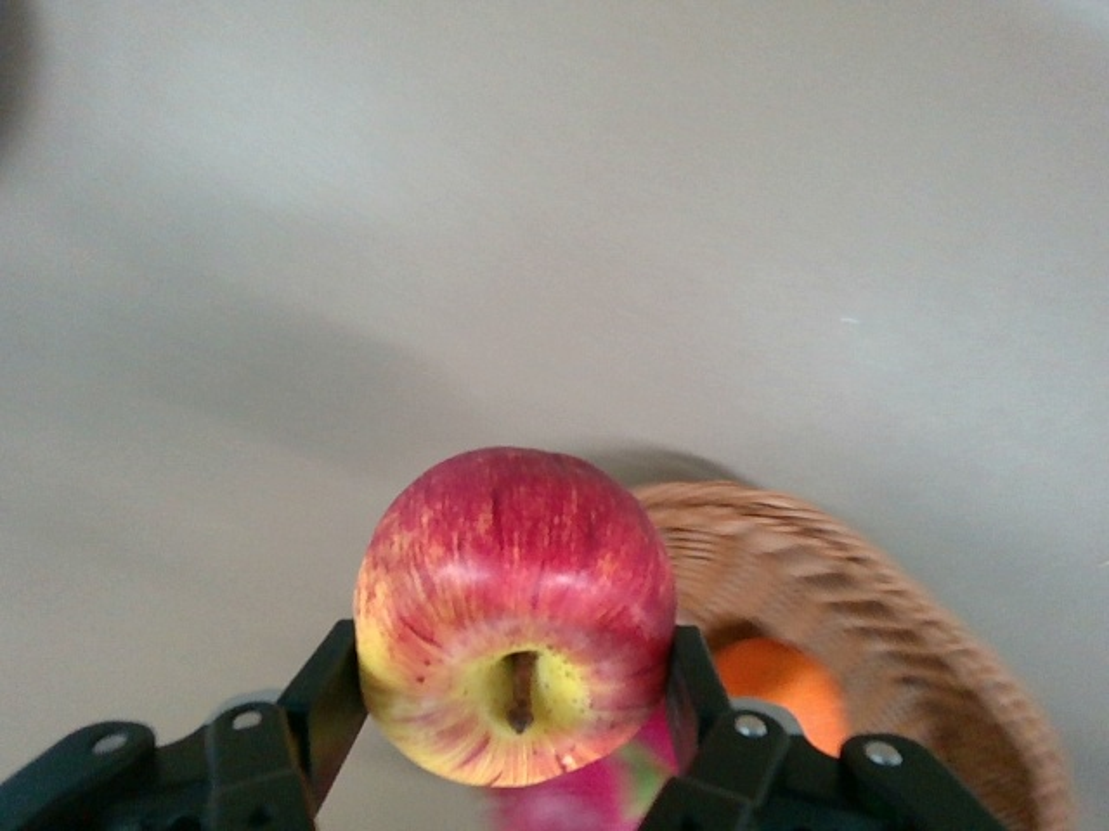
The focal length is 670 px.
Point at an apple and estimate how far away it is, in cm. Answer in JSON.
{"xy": [517, 596], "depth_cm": 12.5}
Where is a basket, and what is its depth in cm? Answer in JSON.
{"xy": [768, 566], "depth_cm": 35.2}
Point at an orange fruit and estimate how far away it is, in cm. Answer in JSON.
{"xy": [759, 667], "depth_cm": 33.4}
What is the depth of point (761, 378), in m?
0.37
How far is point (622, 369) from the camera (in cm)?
37.3
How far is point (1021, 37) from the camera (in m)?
0.33
